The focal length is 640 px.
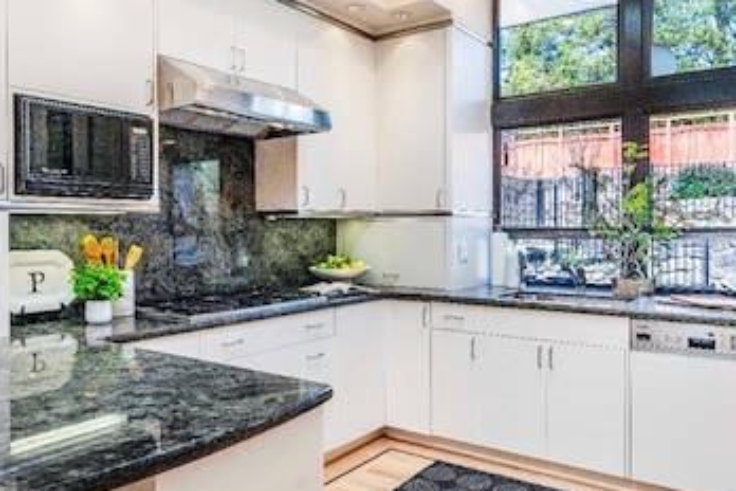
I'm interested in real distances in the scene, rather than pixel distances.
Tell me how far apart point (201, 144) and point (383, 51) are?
137 centimetres

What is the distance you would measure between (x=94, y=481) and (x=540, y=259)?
11.6 feet

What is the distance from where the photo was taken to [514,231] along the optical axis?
4261 millimetres

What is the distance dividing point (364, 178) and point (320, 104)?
1.88 feet

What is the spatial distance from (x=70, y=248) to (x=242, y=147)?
48.0 inches

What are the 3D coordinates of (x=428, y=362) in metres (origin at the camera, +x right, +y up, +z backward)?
(0.35, -0.68, -3.69)

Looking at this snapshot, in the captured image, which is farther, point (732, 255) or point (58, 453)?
point (732, 255)

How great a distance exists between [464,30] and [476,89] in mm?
373

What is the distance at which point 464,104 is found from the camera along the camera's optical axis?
3.99 metres

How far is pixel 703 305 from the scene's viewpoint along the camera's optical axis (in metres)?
3.08

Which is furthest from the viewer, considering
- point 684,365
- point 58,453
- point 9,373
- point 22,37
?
point 684,365

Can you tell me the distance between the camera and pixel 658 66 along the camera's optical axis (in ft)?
12.3

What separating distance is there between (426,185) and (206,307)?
160cm

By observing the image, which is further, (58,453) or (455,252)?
(455,252)

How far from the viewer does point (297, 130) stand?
3519mm

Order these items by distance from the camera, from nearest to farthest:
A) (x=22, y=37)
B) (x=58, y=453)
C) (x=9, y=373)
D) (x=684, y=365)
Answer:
(x=58, y=453) < (x=9, y=373) < (x=22, y=37) < (x=684, y=365)

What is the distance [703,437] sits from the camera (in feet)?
9.39

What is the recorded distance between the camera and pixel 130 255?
9.32ft

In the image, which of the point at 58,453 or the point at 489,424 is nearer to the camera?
the point at 58,453

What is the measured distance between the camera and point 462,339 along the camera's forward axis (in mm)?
3567

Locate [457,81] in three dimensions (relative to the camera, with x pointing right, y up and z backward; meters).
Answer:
(0.55, 1.00, -3.92)

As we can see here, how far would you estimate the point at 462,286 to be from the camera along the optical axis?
3952 mm

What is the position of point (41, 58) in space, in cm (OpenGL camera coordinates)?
(-121, 69, -238)
